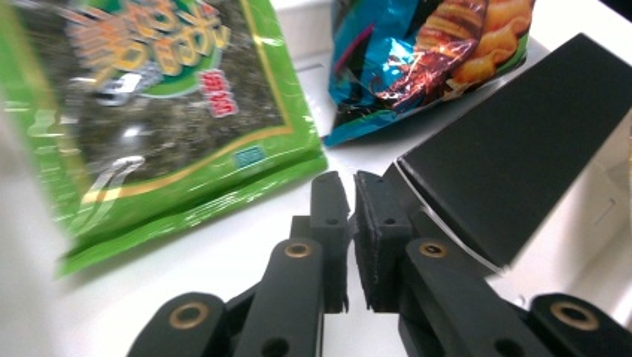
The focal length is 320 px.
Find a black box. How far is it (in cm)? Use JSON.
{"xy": [522, 149], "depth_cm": 12.6}
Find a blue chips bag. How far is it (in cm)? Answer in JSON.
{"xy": [416, 51], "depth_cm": 15.2}
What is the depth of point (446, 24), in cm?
14.6
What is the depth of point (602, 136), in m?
0.14
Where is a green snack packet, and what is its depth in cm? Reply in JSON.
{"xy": [163, 112], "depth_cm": 12.7}
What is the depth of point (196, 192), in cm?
13.0
